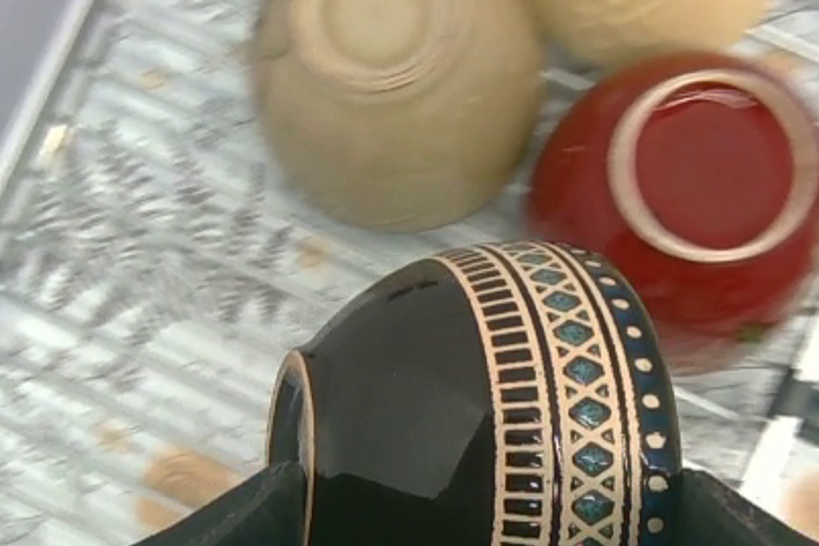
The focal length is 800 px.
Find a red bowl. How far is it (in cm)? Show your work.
Position in the image: (685, 170)
Edges: (590, 92), (802, 295)
Size in pixels = √((802 − 590)² + (295 − 92)²) = 294 px
Actual size ≈ 9.4 cm
Distance from the camera = focal length × actual size ÷ size in pixels = 800 × 9.4 ÷ 294 = 25.6 cm
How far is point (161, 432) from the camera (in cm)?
35.0
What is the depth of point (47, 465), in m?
0.352
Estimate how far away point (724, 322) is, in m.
0.253
